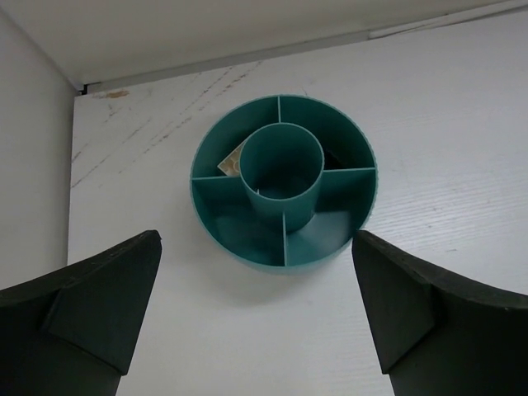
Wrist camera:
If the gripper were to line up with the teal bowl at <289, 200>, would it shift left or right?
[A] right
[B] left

A

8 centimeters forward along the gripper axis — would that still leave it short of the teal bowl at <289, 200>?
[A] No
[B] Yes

A

